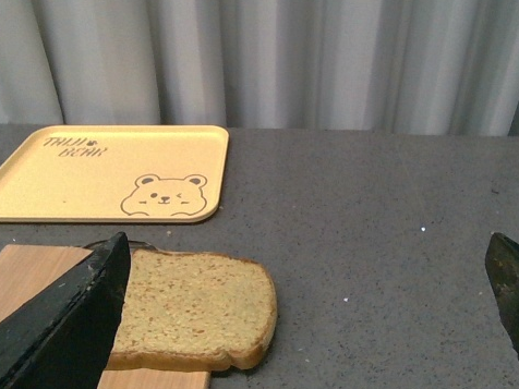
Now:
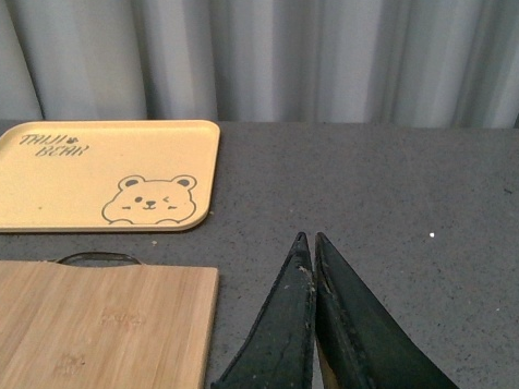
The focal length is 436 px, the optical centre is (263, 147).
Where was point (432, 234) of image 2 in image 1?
[423, 229]
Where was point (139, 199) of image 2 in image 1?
[154, 195]
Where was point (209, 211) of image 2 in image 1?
[219, 206]
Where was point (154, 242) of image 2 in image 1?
[168, 232]
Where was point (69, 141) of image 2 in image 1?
[89, 143]
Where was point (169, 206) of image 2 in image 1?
[182, 201]
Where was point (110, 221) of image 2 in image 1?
[128, 214]
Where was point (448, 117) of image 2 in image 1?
[442, 124]
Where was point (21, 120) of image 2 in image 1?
[44, 124]
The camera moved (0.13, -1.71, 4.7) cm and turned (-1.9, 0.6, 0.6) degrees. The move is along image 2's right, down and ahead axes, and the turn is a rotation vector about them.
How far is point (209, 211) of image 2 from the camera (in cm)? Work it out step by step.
Same point in image 1: (219, 206)
Lens distortion: small
Without the rotation = (219, 206) rotated by (1.9, -0.6, -0.6) degrees = (215, 192)
Shift in y = 192 - 211 = -19 px
Pixels from centre = 192 - 147 = 45 px
Depth = (focal length * move down - pixels from centre * move ahead) / shift = (436 * (-1.71) - 45 * 4.7) / (-19) = (-745.56 - 211.5) / (-19) = -957.06 / (-19) = 50.4 cm
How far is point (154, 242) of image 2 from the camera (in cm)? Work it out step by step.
Same point in image 1: (168, 232)
Lens distortion: small
Without the rotation = (168, 232) rotated by (1.9, -0.6, -0.6) degrees = (165, 218)
Shift in y = 218 - 242 = -24 px
Pixels from centre = 218 - 147 = 71 px
Depth = (focal length * move down - pixels from centre * move ahead) / shift = (436 * (-1.71) - 71 * 4.7) / (-24) = (-745.56 - 333.7) / (-24) = -1079.26 / (-24) = 45.0 cm
